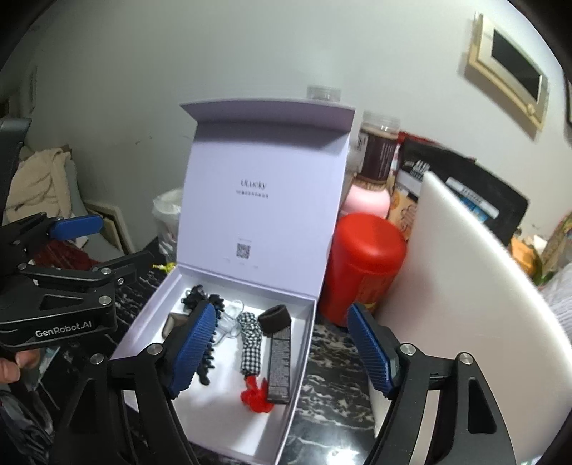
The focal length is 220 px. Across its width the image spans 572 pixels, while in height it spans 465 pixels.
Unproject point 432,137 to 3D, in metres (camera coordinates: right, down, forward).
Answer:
(0.279, -0.198, 0.302)

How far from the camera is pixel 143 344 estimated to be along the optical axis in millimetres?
246

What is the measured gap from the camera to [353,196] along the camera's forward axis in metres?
0.311

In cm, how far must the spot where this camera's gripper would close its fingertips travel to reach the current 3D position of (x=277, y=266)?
16.2

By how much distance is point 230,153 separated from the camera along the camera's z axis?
0.280 m

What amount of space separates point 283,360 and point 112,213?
933 mm

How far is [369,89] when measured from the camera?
0.972 feet

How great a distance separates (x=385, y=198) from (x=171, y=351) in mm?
336

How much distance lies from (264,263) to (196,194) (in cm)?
14.1

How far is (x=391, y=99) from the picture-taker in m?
0.294

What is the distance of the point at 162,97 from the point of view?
0.409 metres

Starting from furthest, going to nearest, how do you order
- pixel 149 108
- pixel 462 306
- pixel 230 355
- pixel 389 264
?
pixel 149 108
pixel 230 355
pixel 389 264
pixel 462 306

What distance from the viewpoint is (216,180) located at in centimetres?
28.9

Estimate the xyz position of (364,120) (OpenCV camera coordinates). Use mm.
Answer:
(118, -178, 263)

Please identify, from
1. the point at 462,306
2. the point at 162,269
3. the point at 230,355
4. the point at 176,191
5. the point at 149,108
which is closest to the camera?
the point at 462,306

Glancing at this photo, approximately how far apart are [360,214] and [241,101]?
21.0 cm

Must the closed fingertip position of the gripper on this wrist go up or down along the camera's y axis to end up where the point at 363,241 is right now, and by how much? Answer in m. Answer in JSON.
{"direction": "up", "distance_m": 0.039}

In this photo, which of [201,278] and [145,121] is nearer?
[201,278]

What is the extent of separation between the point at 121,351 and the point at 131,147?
0.617 metres

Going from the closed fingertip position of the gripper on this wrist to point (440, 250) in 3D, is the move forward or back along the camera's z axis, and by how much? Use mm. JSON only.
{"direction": "forward", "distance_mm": 30}

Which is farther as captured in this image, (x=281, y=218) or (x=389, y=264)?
(x=281, y=218)

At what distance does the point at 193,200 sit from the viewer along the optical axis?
301 millimetres

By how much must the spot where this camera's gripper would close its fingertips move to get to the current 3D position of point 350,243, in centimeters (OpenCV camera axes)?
(7.7, -3.8, 11.7)

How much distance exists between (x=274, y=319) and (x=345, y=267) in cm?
11.5

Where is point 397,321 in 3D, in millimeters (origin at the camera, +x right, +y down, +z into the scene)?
(136, 91, 224)

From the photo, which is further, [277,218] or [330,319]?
[330,319]

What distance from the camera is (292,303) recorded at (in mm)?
305
